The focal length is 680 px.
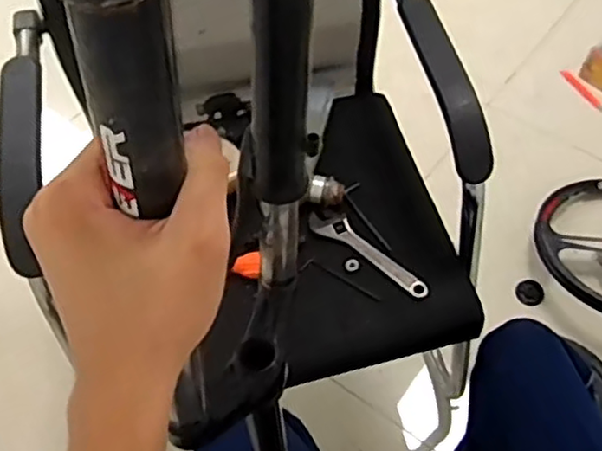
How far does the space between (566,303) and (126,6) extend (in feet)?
4.126

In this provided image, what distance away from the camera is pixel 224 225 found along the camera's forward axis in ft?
0.921

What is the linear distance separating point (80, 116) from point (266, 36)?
0.739m

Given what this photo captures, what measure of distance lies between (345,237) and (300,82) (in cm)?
54.2

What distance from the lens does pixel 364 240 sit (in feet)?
2.939

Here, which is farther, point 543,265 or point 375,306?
point 543,265

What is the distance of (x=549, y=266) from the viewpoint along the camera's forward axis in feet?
4.208

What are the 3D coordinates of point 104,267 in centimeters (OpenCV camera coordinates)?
(-7.5, 1.6, 26.8)

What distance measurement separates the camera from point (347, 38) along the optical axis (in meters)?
1.013

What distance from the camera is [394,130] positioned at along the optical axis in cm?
104.9

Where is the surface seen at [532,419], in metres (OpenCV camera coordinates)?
(0.240, 0.202, 0.691)

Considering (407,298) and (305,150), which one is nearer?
(305,150)

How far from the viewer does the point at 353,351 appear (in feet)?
2.652

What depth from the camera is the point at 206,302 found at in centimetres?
28.2

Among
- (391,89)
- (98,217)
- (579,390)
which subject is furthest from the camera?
(391,89)

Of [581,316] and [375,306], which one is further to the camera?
[581,316]

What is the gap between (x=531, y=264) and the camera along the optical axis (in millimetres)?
1375

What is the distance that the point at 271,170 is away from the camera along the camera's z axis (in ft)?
1.348

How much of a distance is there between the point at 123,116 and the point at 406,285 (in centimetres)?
65.0

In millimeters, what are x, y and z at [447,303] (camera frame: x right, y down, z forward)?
(184, 98, 837)

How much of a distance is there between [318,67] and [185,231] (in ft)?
2.685

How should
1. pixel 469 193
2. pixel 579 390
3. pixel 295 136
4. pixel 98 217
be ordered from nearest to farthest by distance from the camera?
pixel 98 217
pixel 295 136
pixel 579 390
pixel 469 193

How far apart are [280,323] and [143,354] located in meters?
0.230
